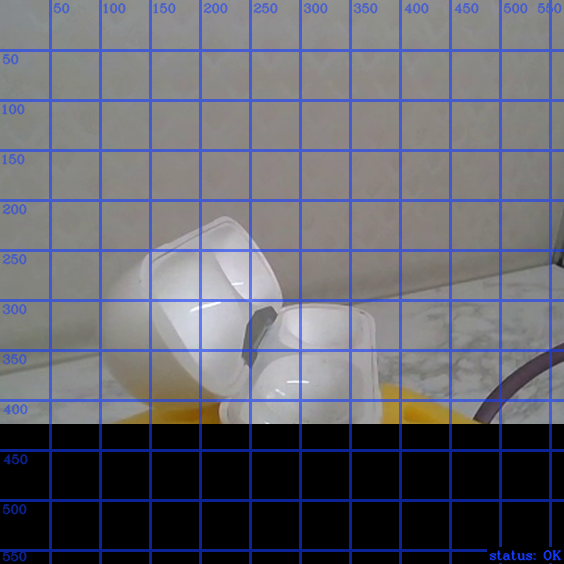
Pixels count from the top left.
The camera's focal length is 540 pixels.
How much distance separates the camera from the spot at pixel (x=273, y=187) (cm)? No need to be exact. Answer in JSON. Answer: {"result_cm": 66}
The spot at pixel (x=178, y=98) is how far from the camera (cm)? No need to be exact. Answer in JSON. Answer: {"result_cm": 58}
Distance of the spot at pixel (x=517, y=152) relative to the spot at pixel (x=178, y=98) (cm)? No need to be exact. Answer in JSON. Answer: {"result_cm": 53}
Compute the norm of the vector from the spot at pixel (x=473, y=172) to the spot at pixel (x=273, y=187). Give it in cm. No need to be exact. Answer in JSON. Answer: {"result_cm": 32}
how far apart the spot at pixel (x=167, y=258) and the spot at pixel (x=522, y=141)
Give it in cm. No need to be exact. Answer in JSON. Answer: {"result_cm": 84}
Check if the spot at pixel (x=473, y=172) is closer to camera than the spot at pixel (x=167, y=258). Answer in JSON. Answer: {"result": false}
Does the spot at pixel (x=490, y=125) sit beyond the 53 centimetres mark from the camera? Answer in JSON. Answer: {"result": true}
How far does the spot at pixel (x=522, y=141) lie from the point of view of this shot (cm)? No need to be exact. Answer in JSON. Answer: {"result_cm": 81}
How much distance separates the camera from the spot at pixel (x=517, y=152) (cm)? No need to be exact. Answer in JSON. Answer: {"result_cm": 82}
